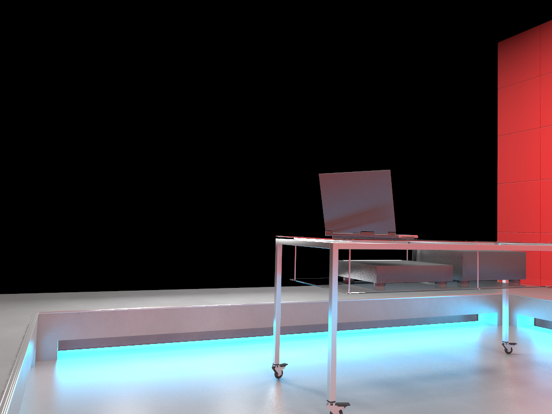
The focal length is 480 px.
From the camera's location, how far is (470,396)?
2124 mm

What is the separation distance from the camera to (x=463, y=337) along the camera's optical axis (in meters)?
3.35

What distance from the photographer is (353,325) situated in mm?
3517

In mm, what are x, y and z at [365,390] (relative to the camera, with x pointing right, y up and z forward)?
(405, -833, 2170)

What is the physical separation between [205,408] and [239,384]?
32 cm

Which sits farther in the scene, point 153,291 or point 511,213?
point 511,213

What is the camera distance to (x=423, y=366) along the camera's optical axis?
8.46 ft

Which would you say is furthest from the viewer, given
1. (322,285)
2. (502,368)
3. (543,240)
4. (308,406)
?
(543,240)

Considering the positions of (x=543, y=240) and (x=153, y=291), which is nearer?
(x=153, y=291)

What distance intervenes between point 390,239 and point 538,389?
41.0 inches

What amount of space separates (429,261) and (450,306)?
1.33 metres

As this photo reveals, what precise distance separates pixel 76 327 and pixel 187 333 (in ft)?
2.29

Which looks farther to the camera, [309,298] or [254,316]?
[309,298]

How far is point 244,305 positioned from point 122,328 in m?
0.73

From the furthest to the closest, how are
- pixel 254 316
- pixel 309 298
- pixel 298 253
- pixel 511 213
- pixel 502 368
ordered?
pixel 511 213 > pixel 298 253 > pixel 309 298 > pixel 254 316 > pixel 502 368

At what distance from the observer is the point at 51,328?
253 cm

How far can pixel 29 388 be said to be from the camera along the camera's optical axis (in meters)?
2.09

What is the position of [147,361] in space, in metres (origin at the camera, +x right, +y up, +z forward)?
(-0.68, -0.82, 2.55)

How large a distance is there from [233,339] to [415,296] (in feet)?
4.63

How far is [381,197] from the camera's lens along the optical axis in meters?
2.00

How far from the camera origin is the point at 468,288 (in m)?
2.13

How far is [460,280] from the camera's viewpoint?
90.6 inches

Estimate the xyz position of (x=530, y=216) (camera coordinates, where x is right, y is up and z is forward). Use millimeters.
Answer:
(2450, -96, 4598)
